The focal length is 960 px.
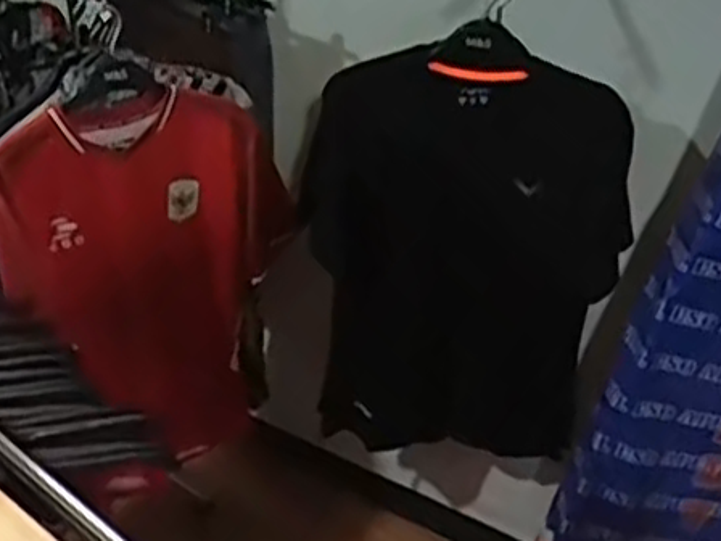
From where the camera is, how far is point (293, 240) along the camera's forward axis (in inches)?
60.00

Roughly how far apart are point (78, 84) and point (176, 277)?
0.321m

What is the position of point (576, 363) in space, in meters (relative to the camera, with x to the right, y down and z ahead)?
(0.358, 0.153, 1.571)

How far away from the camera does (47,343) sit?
1.248 m

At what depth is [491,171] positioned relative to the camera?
1390 mm

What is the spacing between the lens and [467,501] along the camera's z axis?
1830 millimetres

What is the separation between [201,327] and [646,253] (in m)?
0.700

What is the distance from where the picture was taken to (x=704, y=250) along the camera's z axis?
3.868ft

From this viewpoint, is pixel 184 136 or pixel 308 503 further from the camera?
pixel 308 503

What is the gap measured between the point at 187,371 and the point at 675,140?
841 millimetres

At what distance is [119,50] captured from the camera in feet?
4.199

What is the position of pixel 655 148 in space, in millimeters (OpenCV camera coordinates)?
(444, -183, 1426)

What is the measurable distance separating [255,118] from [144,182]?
0.666ft

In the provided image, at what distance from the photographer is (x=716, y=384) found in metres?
1.275

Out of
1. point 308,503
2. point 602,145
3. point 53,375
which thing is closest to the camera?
point 53,375

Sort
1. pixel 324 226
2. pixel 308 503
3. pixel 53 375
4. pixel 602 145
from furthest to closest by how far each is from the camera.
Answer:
1. pixel 308 503
2. pixel 324 226
3. pixel 602 145
4. pixel 53 375

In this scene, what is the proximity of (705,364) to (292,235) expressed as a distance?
64.6cm

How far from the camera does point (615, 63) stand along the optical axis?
1.463 m

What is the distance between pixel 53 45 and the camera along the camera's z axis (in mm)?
1638

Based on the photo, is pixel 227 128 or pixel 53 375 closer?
pixel 53 375

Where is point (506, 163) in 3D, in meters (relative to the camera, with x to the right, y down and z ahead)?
(0.210, -0.154, 1.374)

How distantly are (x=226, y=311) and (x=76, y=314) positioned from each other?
26.8 centimetres
